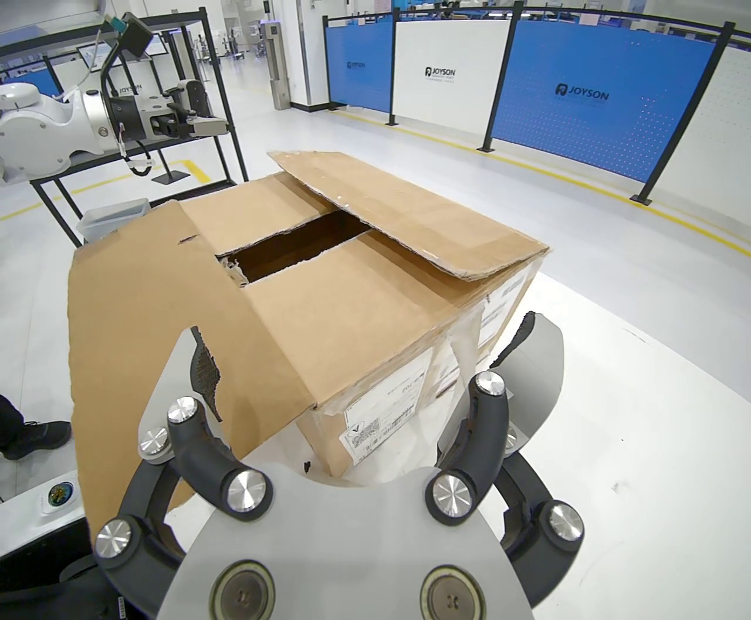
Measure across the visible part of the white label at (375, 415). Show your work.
Real size ≈ 8.6 cm
Edges: (343, 444), (427, 370)
Size in pixels = √((427 - 343)² + (444 - 370)²) = 112 px
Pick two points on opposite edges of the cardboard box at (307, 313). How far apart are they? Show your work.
Real size ≈ 35.6 cm
Edges: (70, 370), (540, 258)
Size in pixels = √((540 - 70)² + (370 - 258)²) = 483 px
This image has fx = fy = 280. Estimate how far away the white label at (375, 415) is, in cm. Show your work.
Depth = focal length × real size / size in pixels = 280 × 8.6 / 112 = 21.5 cm
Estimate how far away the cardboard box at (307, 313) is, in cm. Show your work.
Depth = focal length × real size / size in pixels = 280 × 35.6 / 483 = 20.6 cm
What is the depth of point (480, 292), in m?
0.21
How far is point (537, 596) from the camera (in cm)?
4.9
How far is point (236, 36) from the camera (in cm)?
386.8
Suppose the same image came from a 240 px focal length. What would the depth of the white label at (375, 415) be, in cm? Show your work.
Depth = focal length × real size / size in pixels = 240 × 8.6 / 112 = 18.4 cm
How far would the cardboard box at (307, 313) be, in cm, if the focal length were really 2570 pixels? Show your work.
Depth = focal length × real size / size in pixels = 2570 × 35.6 / 483 = 189.4 cm
